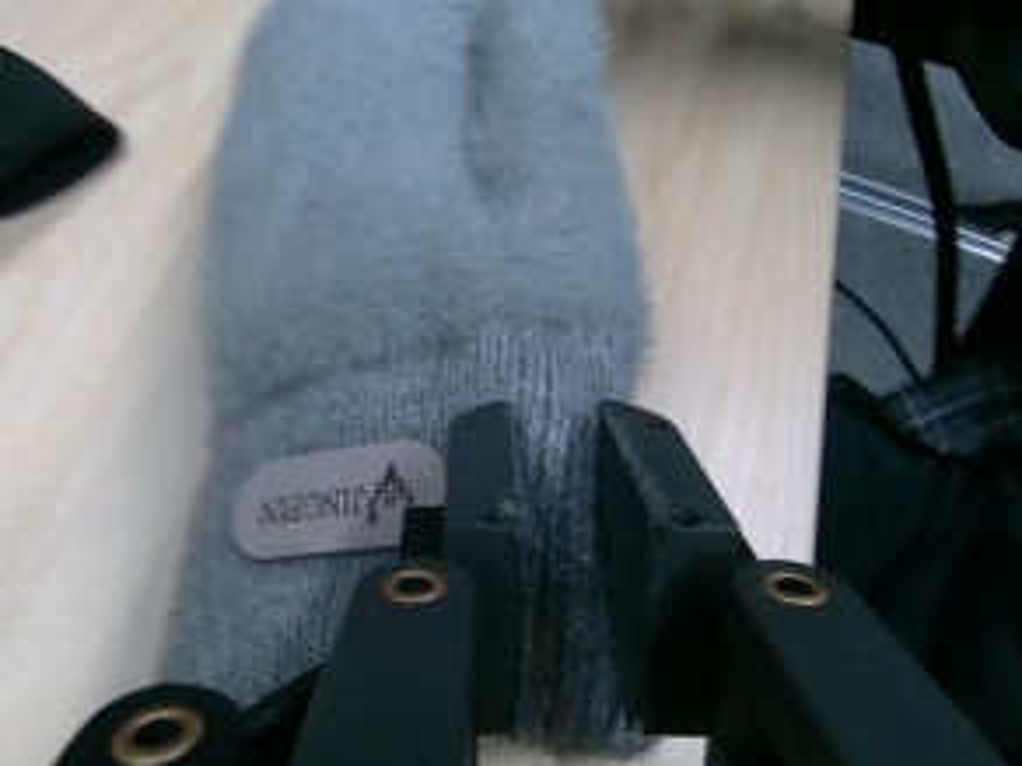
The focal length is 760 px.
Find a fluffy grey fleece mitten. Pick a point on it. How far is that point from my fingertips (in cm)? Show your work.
Where the fingertips would meet: at (555, 470), depth ~ 11.4 cm
Fluffy grey fleece mitten: at (425, 292), depth ~ 14.2 cm
Ahead = object depth - fingertip depth = 14.2 - 11.4 = 2.8 cm
Right of the fingertips ~ -2.2 cm
Down from the fingertips ~ -3.1 cm
Straight-line distance = sqrt(ahead**2 + right**2 + down**2) = sqrt(2.8**2 + (-2.2)**2 + (-3.1)**2) = 4.7 cm
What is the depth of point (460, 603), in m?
0.069
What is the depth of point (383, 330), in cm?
14.0
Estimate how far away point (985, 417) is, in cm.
35.1
